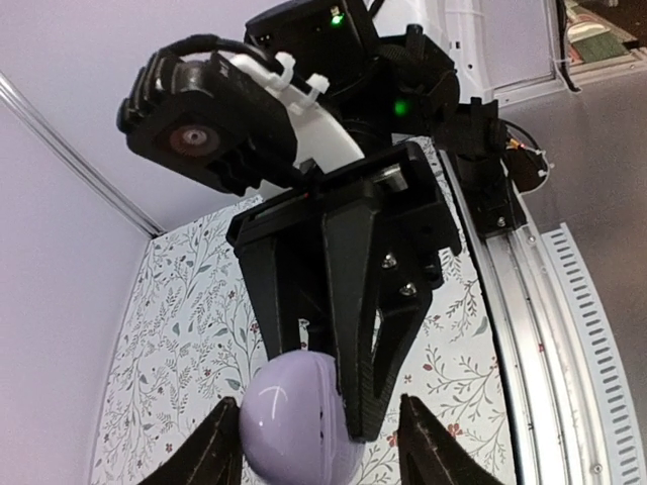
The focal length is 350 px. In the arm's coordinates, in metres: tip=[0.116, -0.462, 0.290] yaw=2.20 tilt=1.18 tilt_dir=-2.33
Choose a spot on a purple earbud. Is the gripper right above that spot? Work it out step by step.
Purple earbud: at (297, 444)
Where the gripper would land: (321, 412)
Gap right in the image ≈ -0.004 m
Gap up in the image ≈ -0.011 m
Image right, in the arm's axes = (cos(yaw), sin(yaw)) = (cos(2.20), sin(2.20)) = (-0.589, 0.808)
Image up, in the arm's axes = (-sin(yaw), cos(yaw)) = (-0.808, -0.589)
Move = gap right * image right + gap up * image up = -0.004 * (-0.589, 0.808) + (-0.011) * (-0.808, -0.589) = (0.011, 0.003) m
Goal = tip + move = (0.116, -0.462) + (0.011, 0.003) = (0.127, -0.459) m
Distance to move = sqrt(0.011^2 + 0.003^2) = 0.011 m
Lined up (within 0.02 m)? 0.011 < 0.02, so yes
